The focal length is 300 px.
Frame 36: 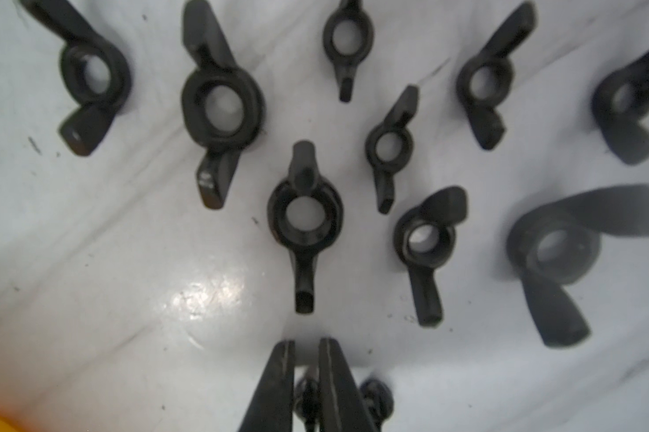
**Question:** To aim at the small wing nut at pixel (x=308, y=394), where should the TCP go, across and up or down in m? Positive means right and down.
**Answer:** [-0.001, +0.013]

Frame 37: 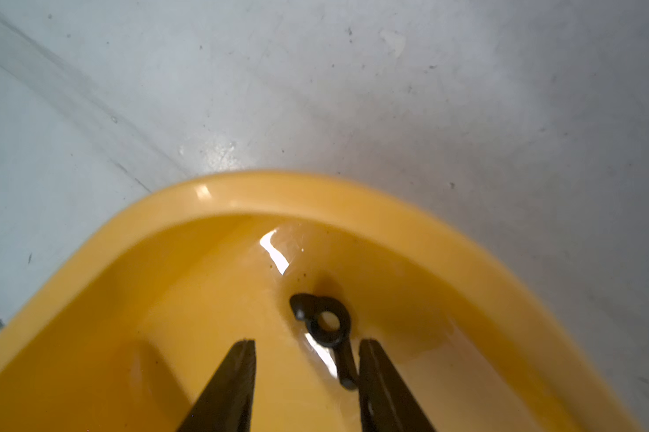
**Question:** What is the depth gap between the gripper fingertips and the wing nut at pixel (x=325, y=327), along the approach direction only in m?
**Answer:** 0.013

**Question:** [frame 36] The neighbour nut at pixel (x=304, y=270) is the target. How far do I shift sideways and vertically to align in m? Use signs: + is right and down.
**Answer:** [-0.002, -0.037]

